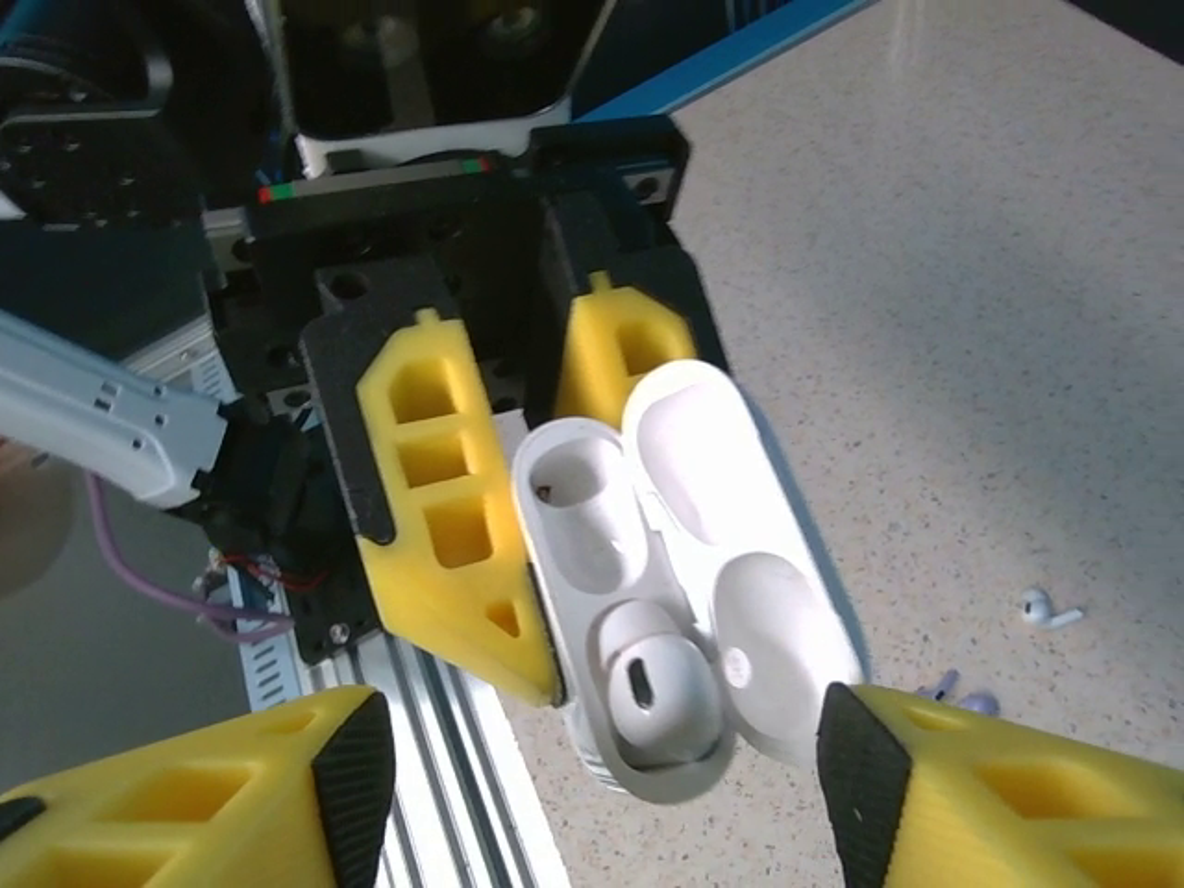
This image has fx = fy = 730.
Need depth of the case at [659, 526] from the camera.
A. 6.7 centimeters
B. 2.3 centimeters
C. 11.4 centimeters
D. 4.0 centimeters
C.
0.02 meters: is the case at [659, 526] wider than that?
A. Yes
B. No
A.
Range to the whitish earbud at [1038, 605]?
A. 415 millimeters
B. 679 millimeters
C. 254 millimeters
A.
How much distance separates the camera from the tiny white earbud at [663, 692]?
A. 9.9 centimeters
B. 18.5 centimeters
A.
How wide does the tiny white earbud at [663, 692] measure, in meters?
0.016 meters
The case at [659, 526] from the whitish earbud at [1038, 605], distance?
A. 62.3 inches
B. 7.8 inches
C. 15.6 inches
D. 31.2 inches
C.
